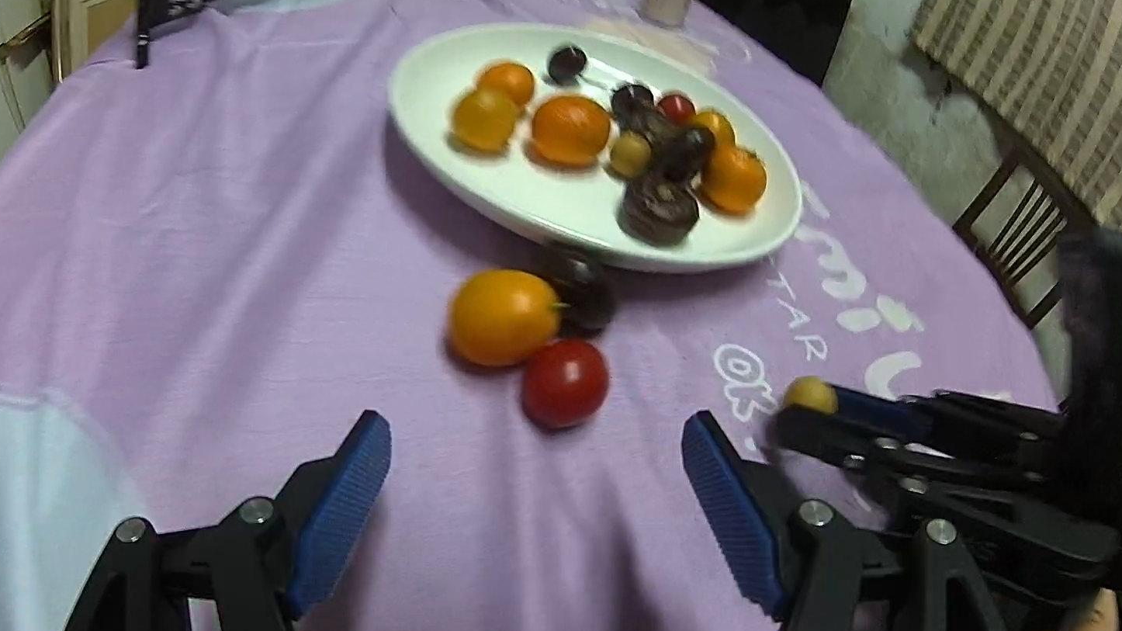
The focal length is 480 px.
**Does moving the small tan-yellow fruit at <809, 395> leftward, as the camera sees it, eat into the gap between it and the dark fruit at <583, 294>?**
yes

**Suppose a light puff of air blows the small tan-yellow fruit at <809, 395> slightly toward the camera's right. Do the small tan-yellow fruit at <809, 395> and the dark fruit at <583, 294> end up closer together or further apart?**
further apart

